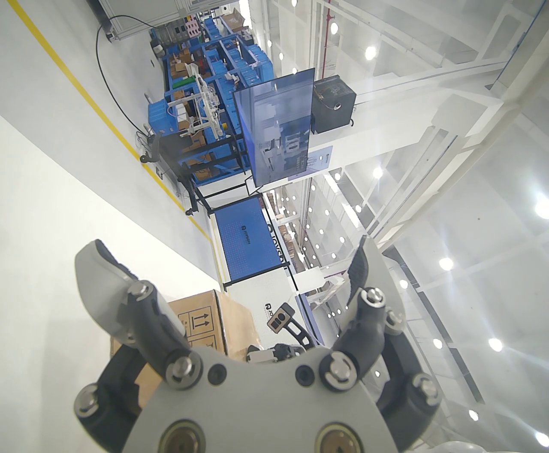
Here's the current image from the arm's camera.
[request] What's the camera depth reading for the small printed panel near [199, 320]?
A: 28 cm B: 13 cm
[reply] A
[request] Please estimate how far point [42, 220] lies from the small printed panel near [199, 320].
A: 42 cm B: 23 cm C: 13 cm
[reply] B
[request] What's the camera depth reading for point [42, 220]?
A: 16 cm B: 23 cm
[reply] B
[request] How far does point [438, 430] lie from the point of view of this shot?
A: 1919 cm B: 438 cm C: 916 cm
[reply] B
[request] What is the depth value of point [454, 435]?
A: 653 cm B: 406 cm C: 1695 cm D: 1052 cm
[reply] B
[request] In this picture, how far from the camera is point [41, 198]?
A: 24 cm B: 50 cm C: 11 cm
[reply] A
